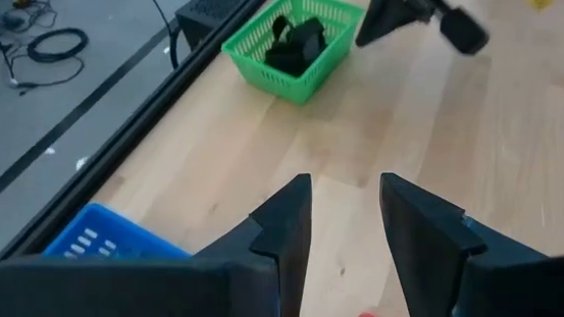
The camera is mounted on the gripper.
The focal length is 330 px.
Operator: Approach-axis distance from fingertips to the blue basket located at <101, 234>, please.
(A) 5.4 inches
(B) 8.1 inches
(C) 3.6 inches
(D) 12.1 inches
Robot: A
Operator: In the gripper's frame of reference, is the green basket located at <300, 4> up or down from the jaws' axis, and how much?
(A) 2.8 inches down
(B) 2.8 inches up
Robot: B
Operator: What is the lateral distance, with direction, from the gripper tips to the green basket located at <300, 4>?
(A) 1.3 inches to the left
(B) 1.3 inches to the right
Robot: A
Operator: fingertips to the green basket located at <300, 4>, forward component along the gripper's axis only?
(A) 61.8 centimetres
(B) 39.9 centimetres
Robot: B
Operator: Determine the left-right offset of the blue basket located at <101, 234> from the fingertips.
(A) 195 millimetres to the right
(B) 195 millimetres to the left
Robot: B
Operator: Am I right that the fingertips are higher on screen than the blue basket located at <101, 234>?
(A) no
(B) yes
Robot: B
